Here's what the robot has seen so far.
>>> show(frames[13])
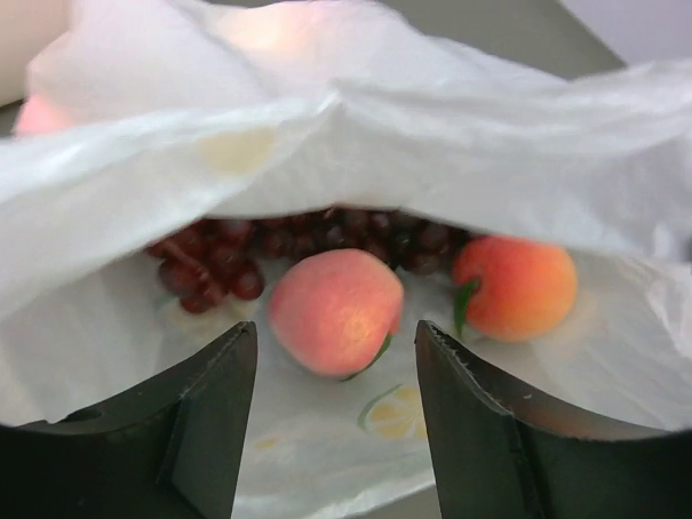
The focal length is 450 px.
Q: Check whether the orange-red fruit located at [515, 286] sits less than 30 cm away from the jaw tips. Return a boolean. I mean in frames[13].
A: true
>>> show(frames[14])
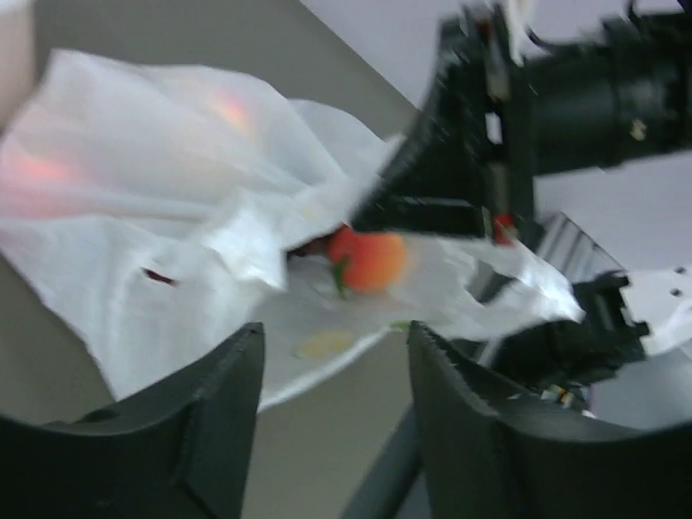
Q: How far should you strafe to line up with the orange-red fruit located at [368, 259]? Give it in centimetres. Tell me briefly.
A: Best guess: 3.7 cm right.
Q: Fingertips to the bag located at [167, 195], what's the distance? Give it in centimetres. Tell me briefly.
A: About 24.1 cm.
